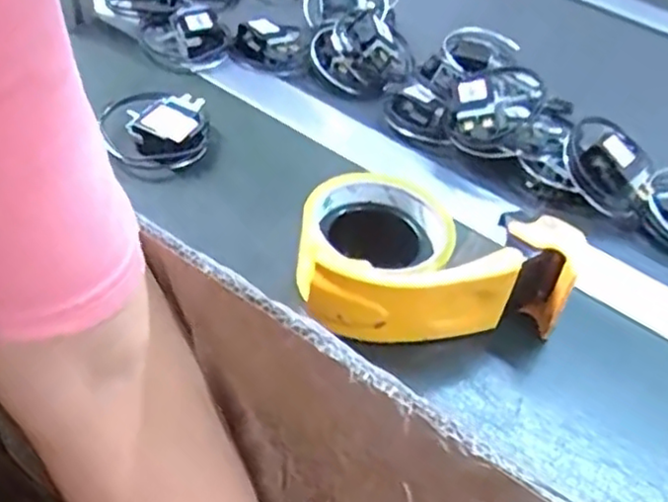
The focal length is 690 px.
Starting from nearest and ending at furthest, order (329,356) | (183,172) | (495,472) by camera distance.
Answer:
(495,472) < (329,356) < (183,172)

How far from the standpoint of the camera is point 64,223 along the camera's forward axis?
0.242 m

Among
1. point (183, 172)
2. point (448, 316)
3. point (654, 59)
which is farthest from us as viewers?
point (654, 59)

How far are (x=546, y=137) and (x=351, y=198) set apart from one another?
0.178 metres

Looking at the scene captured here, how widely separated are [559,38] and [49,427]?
0.740 meters

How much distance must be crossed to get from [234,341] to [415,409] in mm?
85

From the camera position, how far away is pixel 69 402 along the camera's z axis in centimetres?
27.9

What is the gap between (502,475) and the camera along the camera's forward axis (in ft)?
0.761

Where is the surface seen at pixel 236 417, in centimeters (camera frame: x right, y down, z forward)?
(-4.4, 7.4, 30.8)

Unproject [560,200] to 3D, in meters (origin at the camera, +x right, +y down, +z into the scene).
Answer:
(0.175, -0.039, 0.533)

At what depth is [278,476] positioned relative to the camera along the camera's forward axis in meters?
0.303

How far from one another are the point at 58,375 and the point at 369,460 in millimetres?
128

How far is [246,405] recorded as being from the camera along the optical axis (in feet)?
0.976

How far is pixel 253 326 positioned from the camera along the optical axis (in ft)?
0.909

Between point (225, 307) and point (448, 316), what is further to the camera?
point (448, 316)

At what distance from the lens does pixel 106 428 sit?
0.282m

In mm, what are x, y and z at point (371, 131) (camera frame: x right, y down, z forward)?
(32, -100, 580)

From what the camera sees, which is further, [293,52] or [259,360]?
[293,52]

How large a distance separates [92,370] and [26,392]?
30mm

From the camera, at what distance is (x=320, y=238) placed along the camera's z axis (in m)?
0.400

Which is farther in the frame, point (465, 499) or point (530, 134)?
point (530, 134)

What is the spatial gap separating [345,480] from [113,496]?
3.83 inches

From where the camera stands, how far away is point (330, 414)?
0.268m
